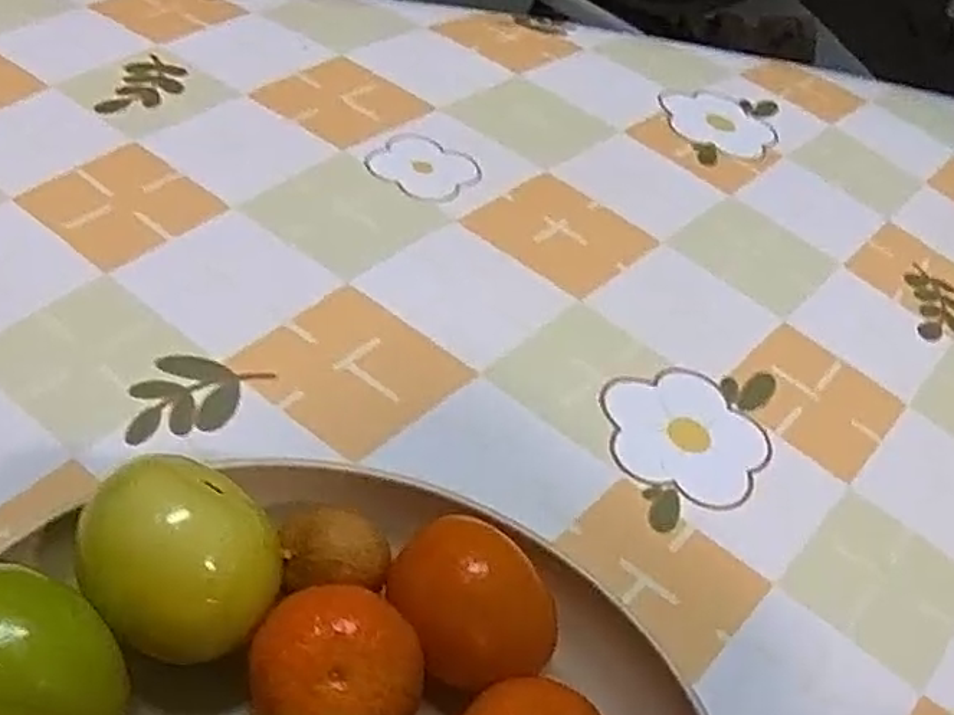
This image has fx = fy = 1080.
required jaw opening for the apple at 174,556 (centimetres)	4.5
